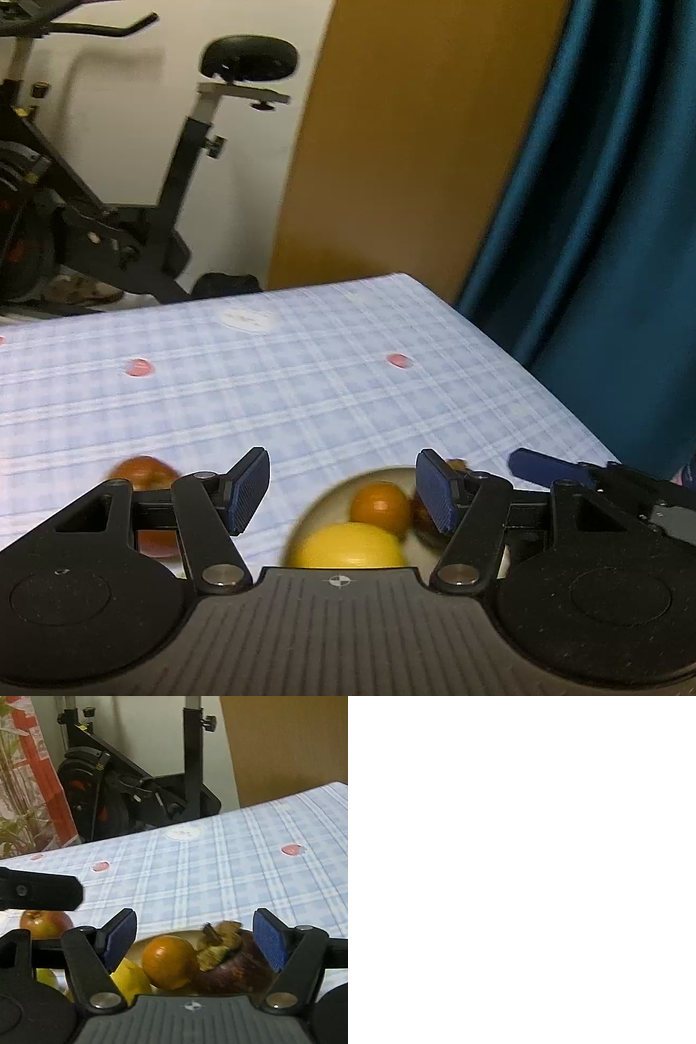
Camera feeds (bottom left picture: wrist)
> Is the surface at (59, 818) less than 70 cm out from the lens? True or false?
false
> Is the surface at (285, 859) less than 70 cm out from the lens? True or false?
true
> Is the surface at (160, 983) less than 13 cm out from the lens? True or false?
false
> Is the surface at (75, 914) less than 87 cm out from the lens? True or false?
true
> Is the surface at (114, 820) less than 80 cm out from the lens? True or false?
false
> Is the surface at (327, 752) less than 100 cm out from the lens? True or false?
true
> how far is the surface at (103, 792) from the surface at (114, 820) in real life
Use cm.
I get 13.5 cm.
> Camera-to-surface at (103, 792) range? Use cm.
It's about 121.7 cm away.
